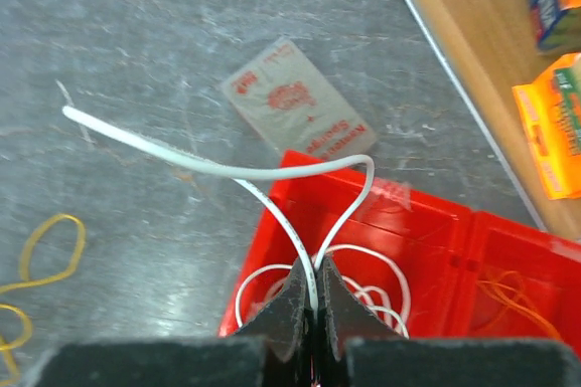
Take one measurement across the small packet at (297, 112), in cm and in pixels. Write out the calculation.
True size ≈ 6.5 cm
Opposite edges: (268, 140), (329, 84)
Size in pixels = √((329 − 268)² + (140 − 84)²) = 83 px
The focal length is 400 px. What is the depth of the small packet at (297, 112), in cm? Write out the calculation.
Depth = focal length × true size / size in pixels = 400 × 6.5 / 83 = 31.3 cm
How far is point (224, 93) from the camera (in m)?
0.30
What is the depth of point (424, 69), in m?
0.34
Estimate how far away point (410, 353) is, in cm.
3.6
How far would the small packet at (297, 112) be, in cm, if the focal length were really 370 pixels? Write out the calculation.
Depth = focal length × true size / size in pixels = 370 × 6.5 / 83 = 29.0 cm
